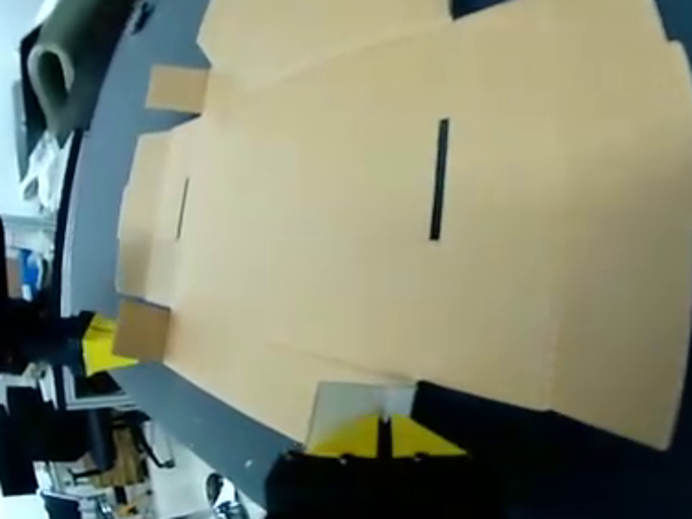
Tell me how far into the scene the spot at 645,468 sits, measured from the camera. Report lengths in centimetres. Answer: 7.3 cm.
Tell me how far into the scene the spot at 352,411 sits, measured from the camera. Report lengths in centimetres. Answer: 10.3 cm.
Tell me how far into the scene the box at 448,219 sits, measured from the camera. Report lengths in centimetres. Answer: 12.3 cm.
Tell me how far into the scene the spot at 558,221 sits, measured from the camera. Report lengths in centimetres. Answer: 9.8 cm.
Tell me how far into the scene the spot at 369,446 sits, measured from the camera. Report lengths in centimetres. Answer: 8.1 cm.
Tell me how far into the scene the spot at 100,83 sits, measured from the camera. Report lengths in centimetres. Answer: 152.6 cm.
